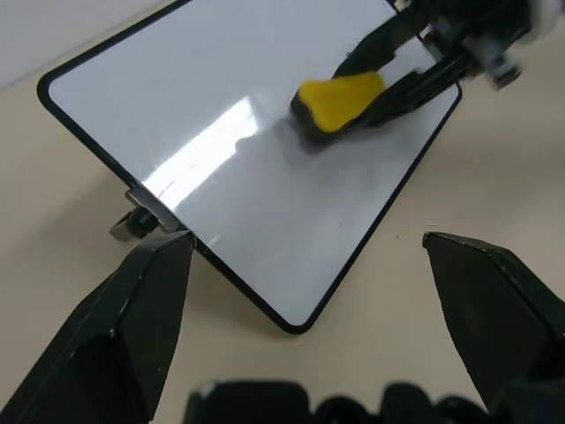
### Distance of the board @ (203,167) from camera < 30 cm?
Yes

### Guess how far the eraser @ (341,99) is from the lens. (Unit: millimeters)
211 mm

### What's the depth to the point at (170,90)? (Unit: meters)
0.190 m

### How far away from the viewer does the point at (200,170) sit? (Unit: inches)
7.4 in

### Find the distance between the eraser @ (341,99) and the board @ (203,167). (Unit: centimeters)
9.2 cm

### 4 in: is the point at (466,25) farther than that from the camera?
Yes

